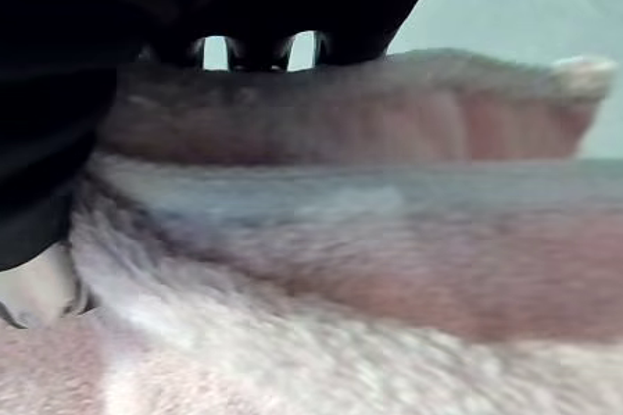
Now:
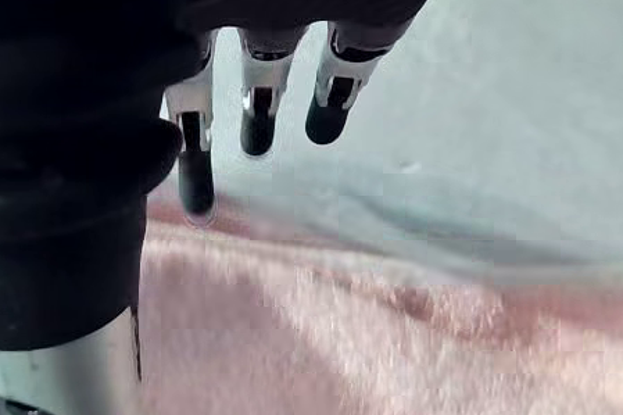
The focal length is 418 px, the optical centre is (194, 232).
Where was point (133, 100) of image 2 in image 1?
on the gripper
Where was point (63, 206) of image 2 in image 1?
on the gripper
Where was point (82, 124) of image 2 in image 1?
on the gripper
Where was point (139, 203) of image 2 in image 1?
on the gripper
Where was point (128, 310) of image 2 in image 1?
on the gripper
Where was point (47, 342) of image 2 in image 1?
on the gripper
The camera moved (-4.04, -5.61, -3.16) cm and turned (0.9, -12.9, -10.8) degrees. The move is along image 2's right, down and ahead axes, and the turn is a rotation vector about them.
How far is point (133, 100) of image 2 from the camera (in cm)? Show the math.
Match in image 1: it moves with the camera, so can't triangulate
Depth ≈ 5.2 cm
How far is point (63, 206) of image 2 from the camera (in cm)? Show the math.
Match in image 1: it moves with the camera, so can't triangulate
Depth ≈ 5.2 cm
